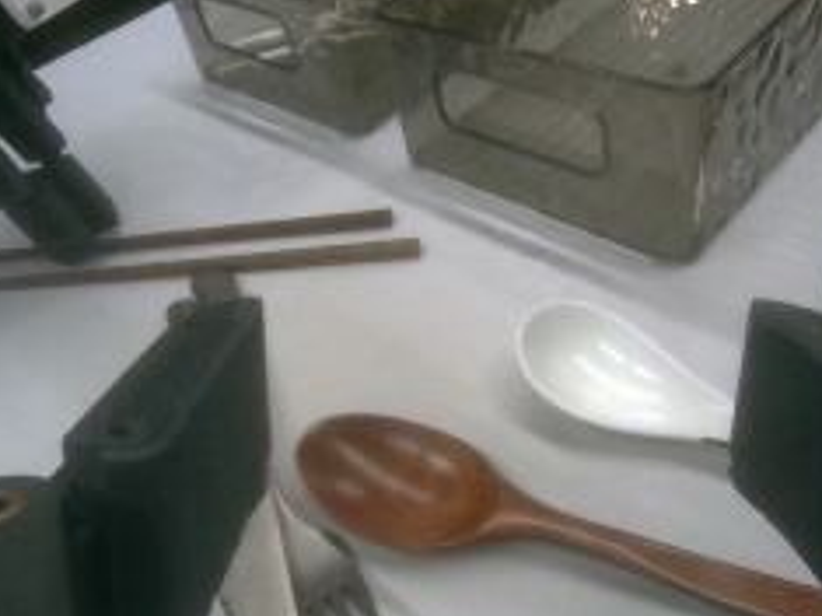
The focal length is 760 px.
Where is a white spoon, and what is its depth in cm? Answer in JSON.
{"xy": [610, 376], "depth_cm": 24.6}
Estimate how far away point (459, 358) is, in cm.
27.7
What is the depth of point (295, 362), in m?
0.29
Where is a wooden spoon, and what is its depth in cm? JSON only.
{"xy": [428, 488], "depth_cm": 22.0}
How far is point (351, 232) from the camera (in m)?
0.34
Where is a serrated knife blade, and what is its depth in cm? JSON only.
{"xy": [264, 610], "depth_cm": 20.1}
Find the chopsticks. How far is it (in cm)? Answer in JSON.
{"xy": [225, 260], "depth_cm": 33.8}
